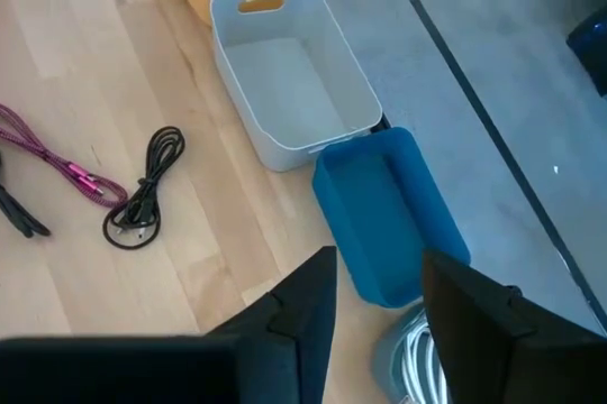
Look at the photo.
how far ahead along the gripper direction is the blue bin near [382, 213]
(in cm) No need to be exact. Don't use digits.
thirty-three centimetres

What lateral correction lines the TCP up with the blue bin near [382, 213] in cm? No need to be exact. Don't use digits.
three centimetres right

